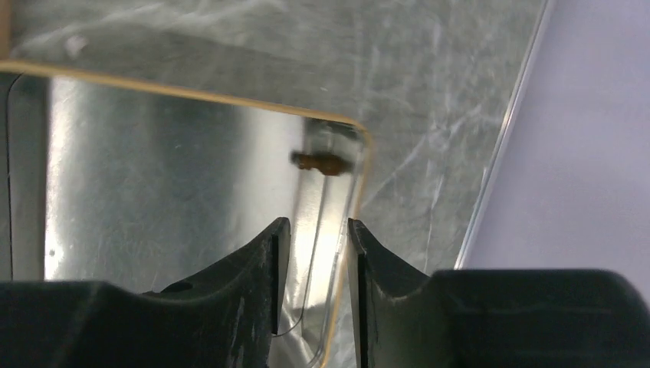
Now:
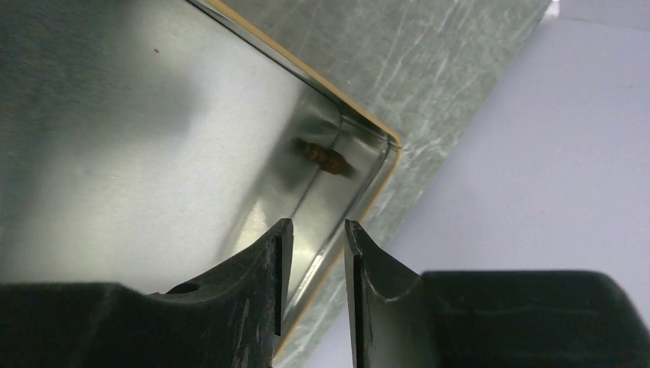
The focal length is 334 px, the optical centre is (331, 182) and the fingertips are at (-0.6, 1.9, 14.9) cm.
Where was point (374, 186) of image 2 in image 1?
[361, 177]
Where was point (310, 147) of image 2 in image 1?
[299, 158]
